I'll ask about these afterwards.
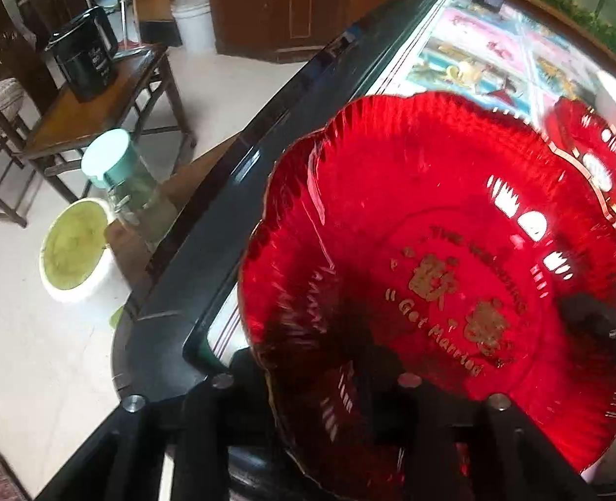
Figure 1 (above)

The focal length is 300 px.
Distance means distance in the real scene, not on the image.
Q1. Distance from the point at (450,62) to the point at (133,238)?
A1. 50 cm

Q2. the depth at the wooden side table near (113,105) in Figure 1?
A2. 58 cm

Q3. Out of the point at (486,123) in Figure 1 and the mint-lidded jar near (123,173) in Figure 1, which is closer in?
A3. The point at (486,123) in Figure 1

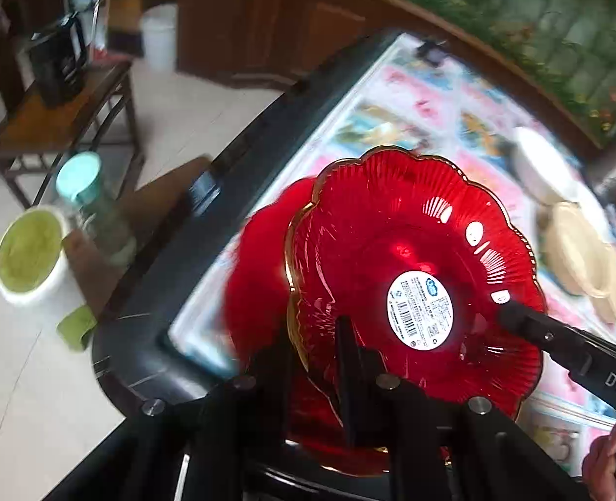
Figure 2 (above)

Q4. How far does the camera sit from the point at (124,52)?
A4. 143 cm

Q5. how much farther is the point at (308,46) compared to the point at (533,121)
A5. 71 cm

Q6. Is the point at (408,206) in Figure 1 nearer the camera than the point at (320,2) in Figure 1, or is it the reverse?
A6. The point at (408,206) in Figure 1

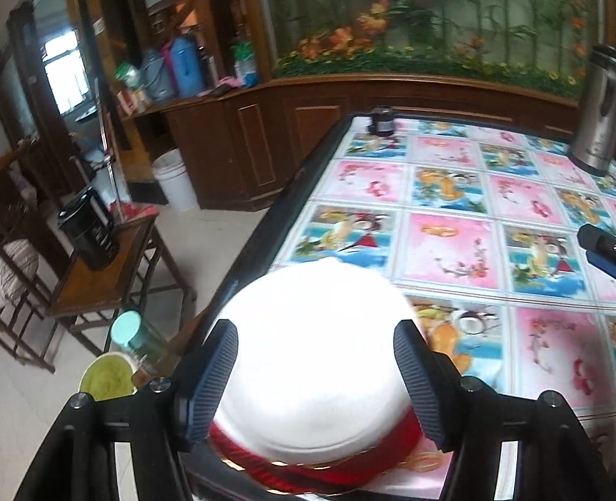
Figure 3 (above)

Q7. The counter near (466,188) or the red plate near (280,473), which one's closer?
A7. The red plate

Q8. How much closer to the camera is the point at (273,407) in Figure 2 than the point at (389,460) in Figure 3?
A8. 10 cm

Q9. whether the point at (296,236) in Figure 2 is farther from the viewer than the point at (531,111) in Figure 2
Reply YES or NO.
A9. NO

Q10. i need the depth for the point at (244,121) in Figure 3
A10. 145 cm

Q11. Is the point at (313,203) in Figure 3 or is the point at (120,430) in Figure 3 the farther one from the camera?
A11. The point at (313,203) in Figure 3

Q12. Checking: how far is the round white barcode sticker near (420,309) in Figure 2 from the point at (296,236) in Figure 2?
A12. 8 cm

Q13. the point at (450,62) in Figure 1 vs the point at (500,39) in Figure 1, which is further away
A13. The point at (500,39) in Figure 1

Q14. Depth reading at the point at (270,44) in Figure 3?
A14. 126 cm

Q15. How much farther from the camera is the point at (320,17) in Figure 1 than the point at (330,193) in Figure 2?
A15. 101 cm

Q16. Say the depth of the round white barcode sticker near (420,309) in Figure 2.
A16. 15 cm

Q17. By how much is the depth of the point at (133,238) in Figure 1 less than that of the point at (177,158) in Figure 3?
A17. 134 cm

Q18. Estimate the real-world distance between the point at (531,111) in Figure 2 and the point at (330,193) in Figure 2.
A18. 80 cm

